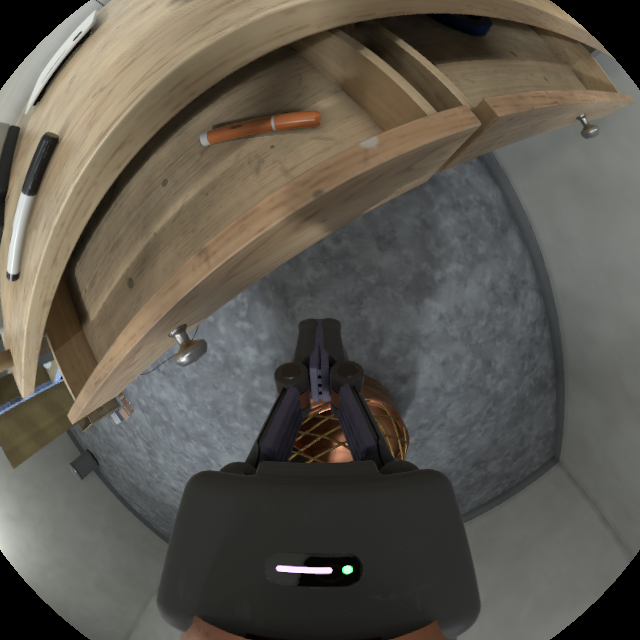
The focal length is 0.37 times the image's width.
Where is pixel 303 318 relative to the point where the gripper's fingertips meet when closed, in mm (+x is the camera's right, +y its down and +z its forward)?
(-66, -22, 810)

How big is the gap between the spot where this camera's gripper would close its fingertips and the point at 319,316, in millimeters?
802

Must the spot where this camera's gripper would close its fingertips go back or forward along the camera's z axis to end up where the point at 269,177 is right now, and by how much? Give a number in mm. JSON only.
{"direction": "forward", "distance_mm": 54}

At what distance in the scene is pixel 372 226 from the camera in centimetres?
84.3

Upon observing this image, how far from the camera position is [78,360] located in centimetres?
23.0

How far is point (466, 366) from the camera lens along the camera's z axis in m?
0.914

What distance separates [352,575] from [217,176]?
0.276m

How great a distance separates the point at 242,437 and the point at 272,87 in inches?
52.94

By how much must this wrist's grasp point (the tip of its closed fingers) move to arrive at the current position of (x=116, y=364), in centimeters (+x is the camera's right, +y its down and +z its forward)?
(-15.9, 1.9, 0.0)

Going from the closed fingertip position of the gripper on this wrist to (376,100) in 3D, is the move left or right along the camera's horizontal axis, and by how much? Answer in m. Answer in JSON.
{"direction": "right", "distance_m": 0.047}

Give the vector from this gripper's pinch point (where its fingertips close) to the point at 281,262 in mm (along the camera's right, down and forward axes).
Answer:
(-34, -67, 70)

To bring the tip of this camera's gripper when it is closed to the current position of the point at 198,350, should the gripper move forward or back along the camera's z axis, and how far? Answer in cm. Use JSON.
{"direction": "forward", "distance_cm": 4.1}

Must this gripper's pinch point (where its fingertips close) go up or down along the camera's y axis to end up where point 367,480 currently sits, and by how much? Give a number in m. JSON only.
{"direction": "down", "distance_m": 0.022}

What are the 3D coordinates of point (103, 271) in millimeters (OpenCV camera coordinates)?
(-303, -68, 230)

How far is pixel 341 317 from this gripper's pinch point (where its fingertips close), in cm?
79.8

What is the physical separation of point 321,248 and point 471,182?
72.3cm

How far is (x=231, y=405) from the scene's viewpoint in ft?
3.533

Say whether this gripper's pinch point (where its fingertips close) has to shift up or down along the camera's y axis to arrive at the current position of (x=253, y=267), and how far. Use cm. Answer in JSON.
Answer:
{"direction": "up", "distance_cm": 5.3}

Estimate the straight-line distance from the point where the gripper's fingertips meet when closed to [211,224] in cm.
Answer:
16.7

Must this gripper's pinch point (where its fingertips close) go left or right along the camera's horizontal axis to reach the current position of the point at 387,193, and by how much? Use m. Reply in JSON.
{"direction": "right", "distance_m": 0.052}
